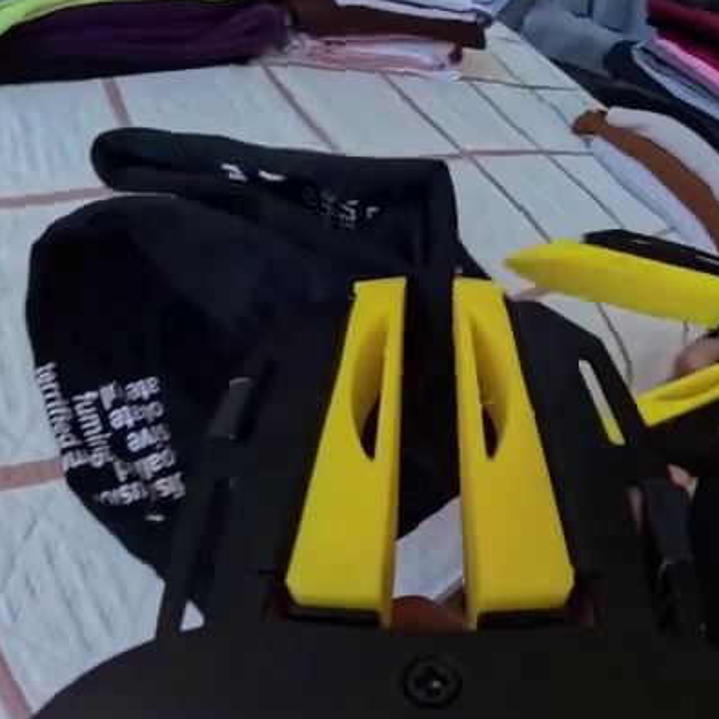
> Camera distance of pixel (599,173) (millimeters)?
That's 857mm.
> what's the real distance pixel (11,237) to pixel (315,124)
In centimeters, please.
My estimate is 38.5cm.
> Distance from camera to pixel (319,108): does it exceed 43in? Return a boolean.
false
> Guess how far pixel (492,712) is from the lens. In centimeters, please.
That's 4.8cm.
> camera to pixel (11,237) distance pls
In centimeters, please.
About 35.2cm.
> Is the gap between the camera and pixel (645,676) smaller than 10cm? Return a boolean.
true
